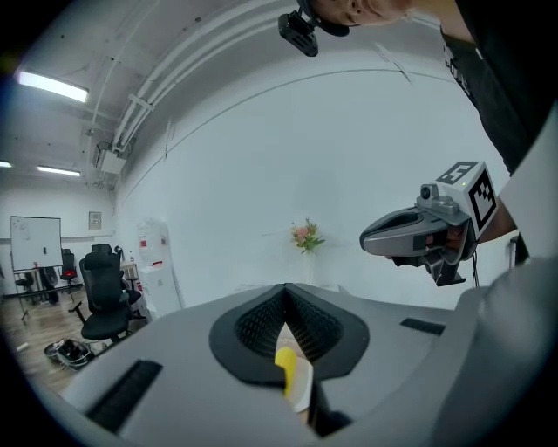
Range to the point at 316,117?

64.8 cm

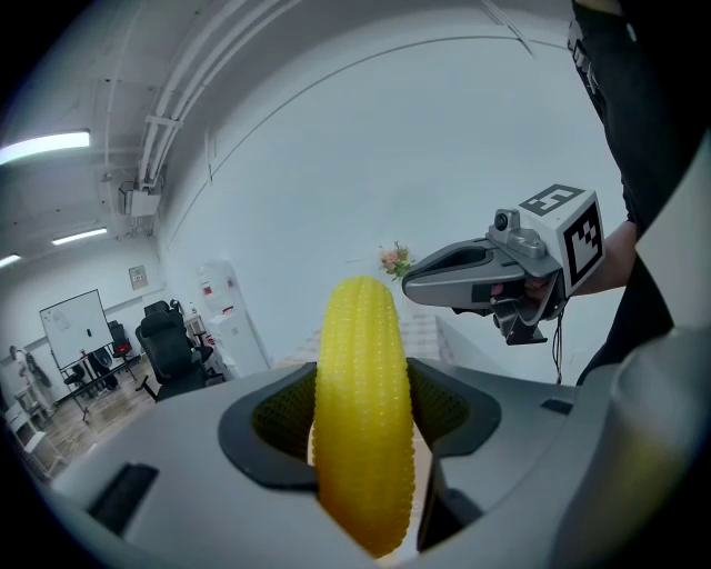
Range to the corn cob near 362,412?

6.7 cm

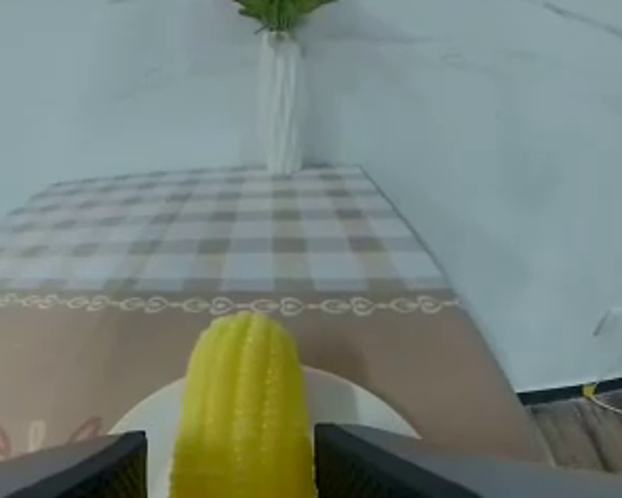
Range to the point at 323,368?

18.0 cm

